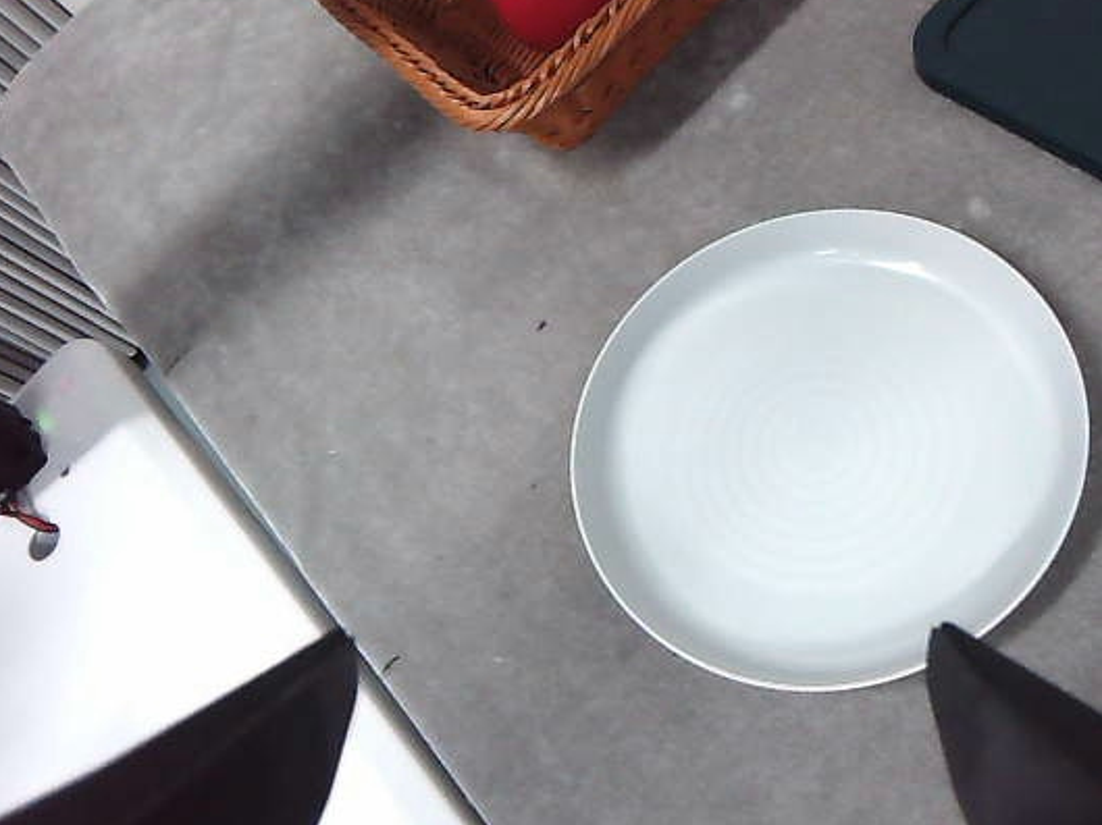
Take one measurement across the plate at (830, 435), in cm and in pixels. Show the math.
Actual size ≈ 18.3 cm
Edge pixels: (602, 576), (1057, 320)
Apparent size = √((1057 - 602)² + (576 - 320)²) = 522 px
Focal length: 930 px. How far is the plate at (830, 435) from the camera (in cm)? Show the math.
Depth = focal length · actual size / apparent size = 930 · 18.3 / 522 = 32.6 cm
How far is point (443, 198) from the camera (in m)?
0.473
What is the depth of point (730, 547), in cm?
34.8
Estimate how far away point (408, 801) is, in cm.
36.0
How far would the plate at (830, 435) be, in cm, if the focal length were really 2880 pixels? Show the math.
Depth = focal length · actual size / apparent size = 2880 · 18.3 / 522 = 101.0 cm
